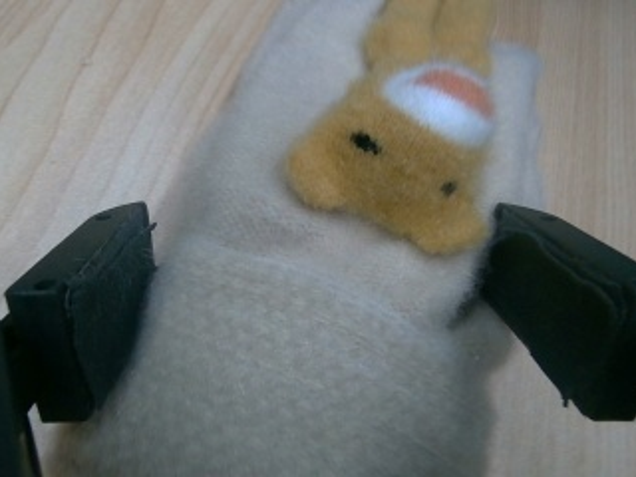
**Question:** Looking at this photo, what's the depth of the spot at pixel (285, 364) in metres? Answer in JSON.
**Answer:** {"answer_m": 0.076}

**Question:** Along the viewing direction, how far away is the spot at pixel (364, 400) in metres? Answer in JSON.
**Answer:** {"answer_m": 0.077}

**Question:** How far apart are the spot at pixel (156, 116) and the spot at pixel (211, 267) in real space, point to point in metres? Answer in JSON.
**Answer:** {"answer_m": 0.074}

**Question:** Report the depth value at the spot at pixel (128, 152). Report lengths in metres. Answer in JSON.
**Answer:** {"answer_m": 0.127}

**Question:** What is the depth value of the spot at pixel (156, 116) in metres? Answer in JSON.
**Answer:** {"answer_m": 0.135}

**Question:** Estimate depth: the spot at pixel (211, 267). Report lengths in metres. Answer in JSON.
**Answer:** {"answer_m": 0.085}

**Question:** the spot at pixel (134, 193) further from lens than the spot at pixel (128, 334)
Answer in JSON.
**Answer:** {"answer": true}

